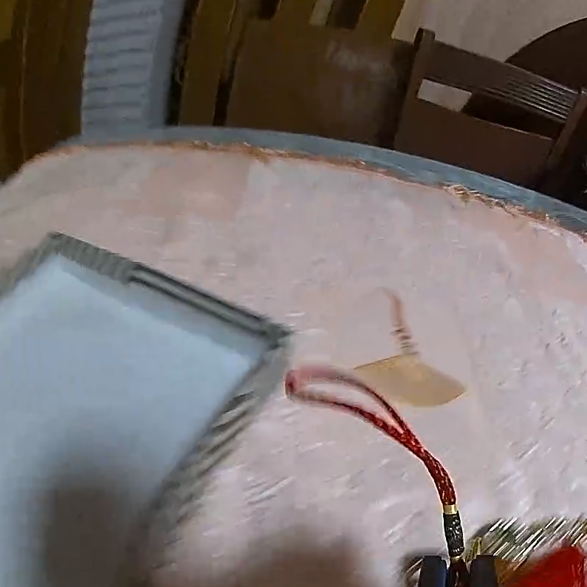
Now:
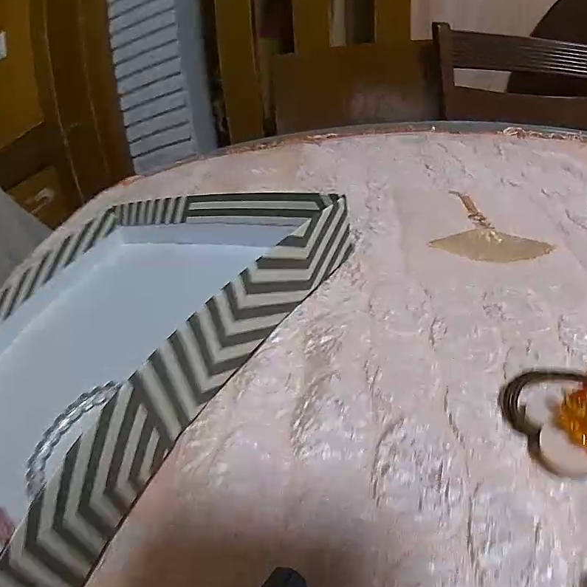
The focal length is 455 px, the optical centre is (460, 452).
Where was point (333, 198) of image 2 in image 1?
[278, 334]
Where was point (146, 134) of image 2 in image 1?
[103, 69]
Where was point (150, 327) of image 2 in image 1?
[95, 427]
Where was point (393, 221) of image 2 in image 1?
[324, 326]
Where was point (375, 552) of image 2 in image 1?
out of view
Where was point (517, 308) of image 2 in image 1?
[419, 472]
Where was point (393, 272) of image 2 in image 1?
[319, 408]
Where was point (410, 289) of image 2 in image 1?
[333, 436]
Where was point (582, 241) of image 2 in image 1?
[489, 381]
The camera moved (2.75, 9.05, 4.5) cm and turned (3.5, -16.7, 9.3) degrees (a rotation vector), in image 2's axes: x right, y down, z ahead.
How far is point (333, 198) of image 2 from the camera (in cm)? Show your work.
Match in image 1: (278, 334)
Lens distortion: too large to triangulate
Depth by eye ~ 20.2 cm
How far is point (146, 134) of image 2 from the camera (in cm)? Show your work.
Match in image 1: (103, 69)
Lens distortion: too large to triangulate
Depth by eye ~ 67.7 cm
